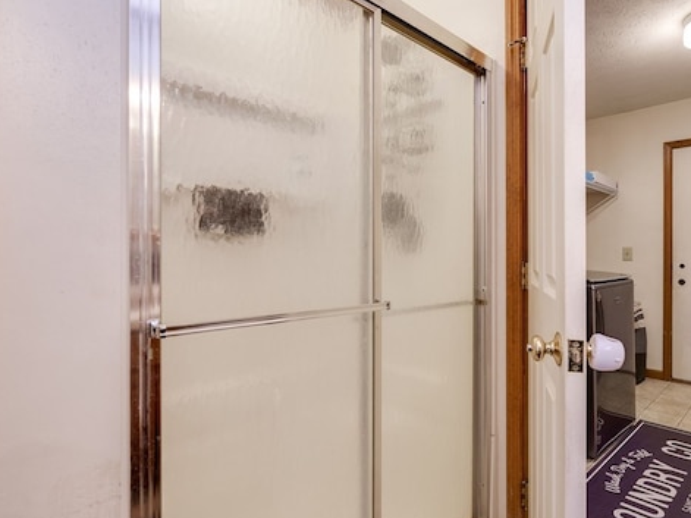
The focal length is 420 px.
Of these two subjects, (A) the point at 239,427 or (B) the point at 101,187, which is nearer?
(B) the point at 101,187

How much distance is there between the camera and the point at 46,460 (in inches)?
28.9

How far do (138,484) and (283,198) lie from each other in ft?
2.12

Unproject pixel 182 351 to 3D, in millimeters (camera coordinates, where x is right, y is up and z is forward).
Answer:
(-324, -187, 890)

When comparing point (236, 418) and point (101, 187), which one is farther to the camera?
point (236, 418)

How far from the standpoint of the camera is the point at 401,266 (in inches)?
53.7

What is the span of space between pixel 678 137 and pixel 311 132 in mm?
3834

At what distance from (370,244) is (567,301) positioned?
580 mm

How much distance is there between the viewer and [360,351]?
1.23 meters

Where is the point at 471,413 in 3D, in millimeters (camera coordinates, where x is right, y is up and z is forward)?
(503, -607, 1602)

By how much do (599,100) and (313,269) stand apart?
3.55m

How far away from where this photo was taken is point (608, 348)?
79 centimetres

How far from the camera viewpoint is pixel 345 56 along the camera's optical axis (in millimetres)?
1161

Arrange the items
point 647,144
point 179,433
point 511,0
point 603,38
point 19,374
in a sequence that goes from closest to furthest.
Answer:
point 19,374 < point 179,433 < point 511,0 < point 603,38 < point 647,144

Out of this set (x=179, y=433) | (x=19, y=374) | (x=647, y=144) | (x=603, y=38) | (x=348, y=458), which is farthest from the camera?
(x=647, y=144)

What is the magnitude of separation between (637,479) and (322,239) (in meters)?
2.24

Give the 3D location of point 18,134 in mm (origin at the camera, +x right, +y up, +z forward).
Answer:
(-501, 194, 703)

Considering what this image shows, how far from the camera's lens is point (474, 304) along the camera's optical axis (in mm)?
1600

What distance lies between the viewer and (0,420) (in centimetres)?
70

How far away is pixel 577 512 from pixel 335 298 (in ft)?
2.41

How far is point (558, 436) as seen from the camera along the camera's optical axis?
0.88 m

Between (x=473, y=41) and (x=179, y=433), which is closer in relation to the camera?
(x=179, y=433)

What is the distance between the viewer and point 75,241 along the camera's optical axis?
747mm
